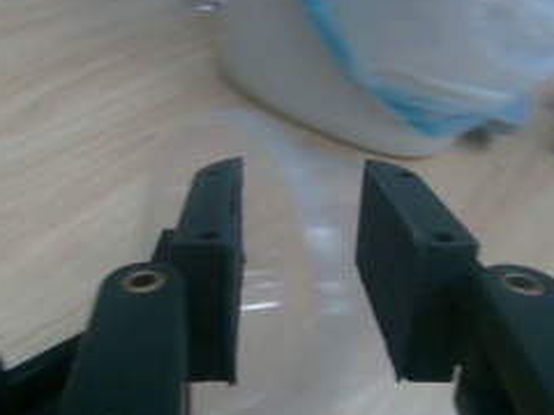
For my depth test, please say which of the cup at column 292, row 257 and pixel column 208, row 280 is the farther object.
The cup at column 292, row 257
Pixel column 42, row 289 — depth?
Roughly 216 millimeters
So which is further, pixel column 356, row 199 or pixel column 430, row 319?
Pixel column 356, row 199
Quick one: depth of pixel column 135, row 187?
Roughly 261 millimeters
Pixel column 88, row 194 further away than pixel column 543, row 3? Reply YES or NO.
YES
Compute the norm of the vector from the cup at column 292, row 257 to pixel column 430, row 319.
Roughly 175 millimeters
